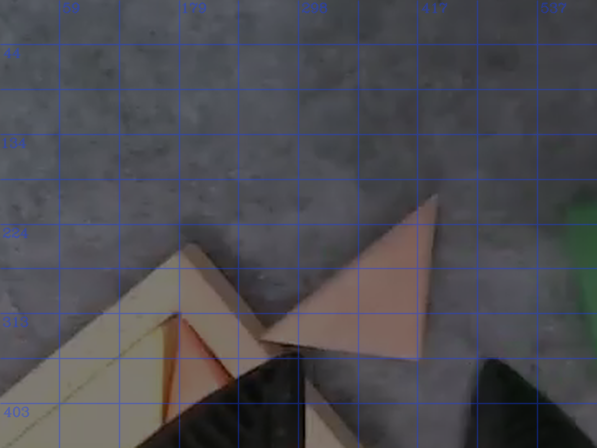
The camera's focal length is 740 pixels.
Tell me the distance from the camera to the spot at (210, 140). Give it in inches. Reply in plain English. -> Looks like 6.4 in.
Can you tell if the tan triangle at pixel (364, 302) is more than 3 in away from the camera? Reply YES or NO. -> YES.
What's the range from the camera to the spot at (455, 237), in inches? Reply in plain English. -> The camera is 6.1 in from the spot at (455, 237).
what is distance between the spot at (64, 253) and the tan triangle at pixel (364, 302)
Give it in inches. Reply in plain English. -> They're about 2.8 in apart.
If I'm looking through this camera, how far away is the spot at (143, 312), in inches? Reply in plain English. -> Close to 6.4 in.
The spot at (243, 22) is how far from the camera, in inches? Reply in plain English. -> Estimated at 6.2 in.
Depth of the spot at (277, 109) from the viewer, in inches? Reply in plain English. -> It's about 6.2 in away.
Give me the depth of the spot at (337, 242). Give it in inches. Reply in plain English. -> 6.3 in, roughly.
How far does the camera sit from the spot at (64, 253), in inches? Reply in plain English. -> About 6.8 in.
